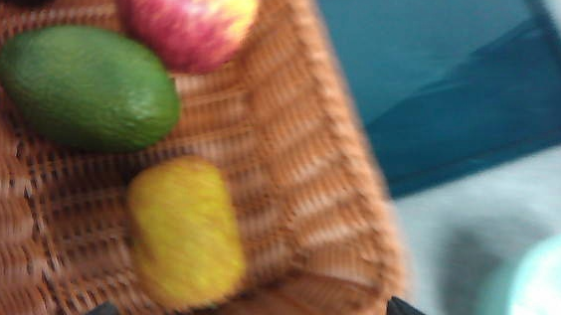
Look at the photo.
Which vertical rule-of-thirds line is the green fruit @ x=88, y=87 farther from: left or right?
right
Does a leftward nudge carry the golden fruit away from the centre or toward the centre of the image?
away from the centre
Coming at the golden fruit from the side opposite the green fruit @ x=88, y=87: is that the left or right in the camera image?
right
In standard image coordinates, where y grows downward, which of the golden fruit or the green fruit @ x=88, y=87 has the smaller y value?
the green fruit
